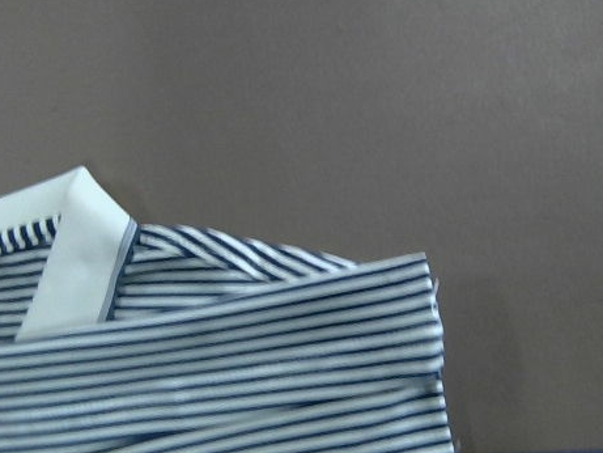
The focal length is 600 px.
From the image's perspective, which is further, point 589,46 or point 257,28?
point 257,28

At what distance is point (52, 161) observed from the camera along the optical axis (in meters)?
0.31

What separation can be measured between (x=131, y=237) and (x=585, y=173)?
0.664 feet

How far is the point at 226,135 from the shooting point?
29.1 cm

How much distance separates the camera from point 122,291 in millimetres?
281

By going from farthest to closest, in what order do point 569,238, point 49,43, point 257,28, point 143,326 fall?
point 49,43, point 257,28, point 143,326, point 569,238

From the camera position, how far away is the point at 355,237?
0.886 ft

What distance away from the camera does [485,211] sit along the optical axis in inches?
10.18

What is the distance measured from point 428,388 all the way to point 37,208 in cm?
20.5

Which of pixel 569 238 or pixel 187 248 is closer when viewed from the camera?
pixel 569 238

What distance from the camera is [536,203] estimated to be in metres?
0.25

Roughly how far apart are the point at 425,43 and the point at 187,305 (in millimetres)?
161

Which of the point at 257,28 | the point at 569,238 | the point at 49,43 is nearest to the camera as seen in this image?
the point at 569,238

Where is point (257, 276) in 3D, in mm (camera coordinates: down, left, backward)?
(22, 20, -269)

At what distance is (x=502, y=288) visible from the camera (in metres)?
0.25

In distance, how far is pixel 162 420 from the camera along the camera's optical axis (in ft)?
0.87

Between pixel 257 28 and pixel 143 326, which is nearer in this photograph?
pixel 143 326

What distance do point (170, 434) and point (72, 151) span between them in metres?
0.15

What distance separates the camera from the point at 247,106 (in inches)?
11.42

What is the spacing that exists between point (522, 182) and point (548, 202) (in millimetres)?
14

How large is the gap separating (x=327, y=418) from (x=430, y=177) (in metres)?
0.11

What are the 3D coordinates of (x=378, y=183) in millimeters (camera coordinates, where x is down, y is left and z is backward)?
(-19, -35, -271)

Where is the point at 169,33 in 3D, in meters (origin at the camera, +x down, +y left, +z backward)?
(-0.096, 0.066, -0.305)
